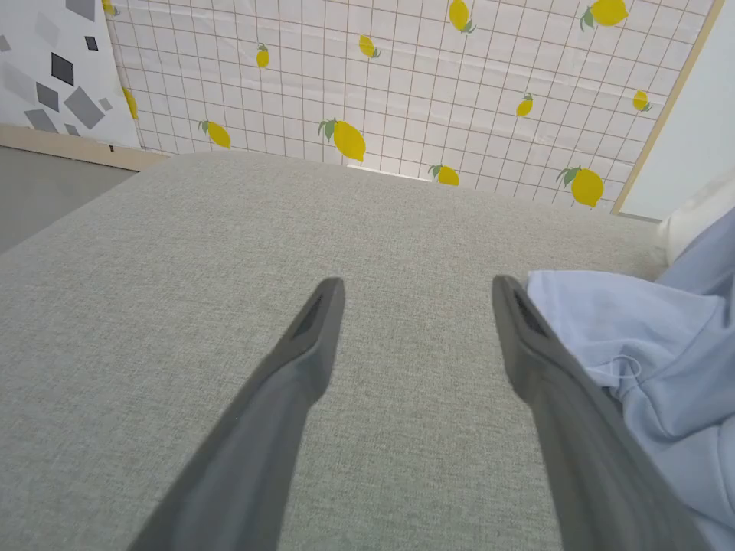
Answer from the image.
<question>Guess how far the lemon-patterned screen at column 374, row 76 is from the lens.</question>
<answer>I'd say 79.3 centimetres.</answer>
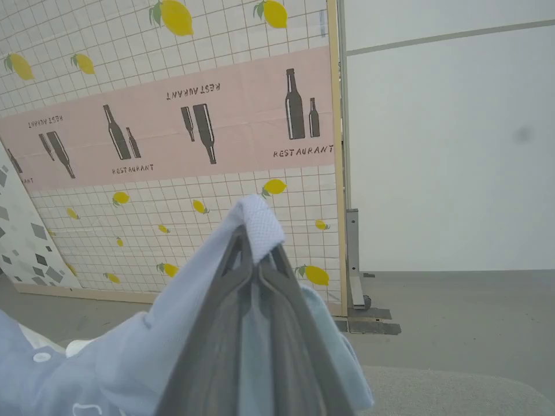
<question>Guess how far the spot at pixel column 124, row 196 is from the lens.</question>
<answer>I'd say 100.6 centimetres.</answer>
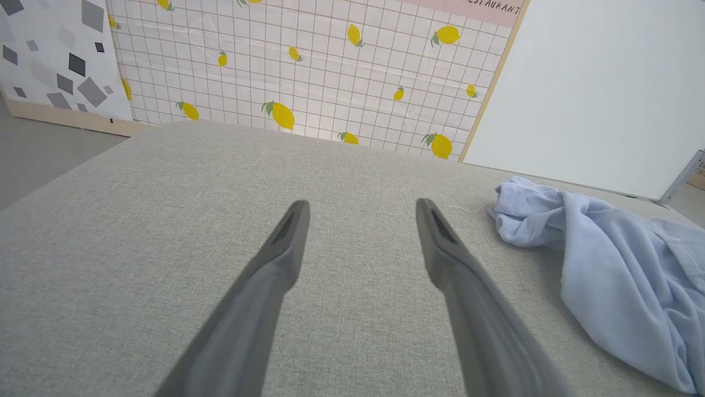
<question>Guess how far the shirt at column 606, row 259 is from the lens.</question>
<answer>I'd say 22.1 centimetres.</answer>
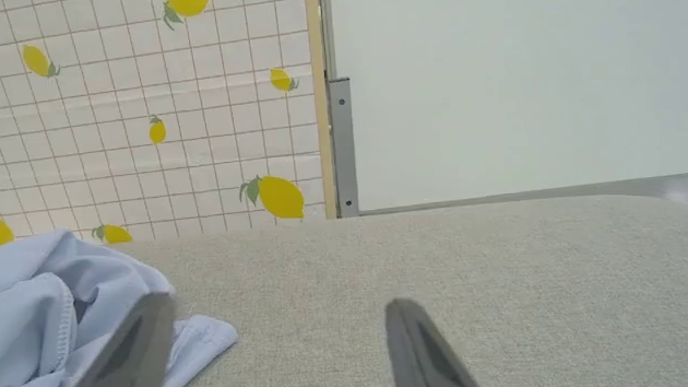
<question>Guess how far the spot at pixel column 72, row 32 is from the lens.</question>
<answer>I'd say 87.7 centimetres.</answer>
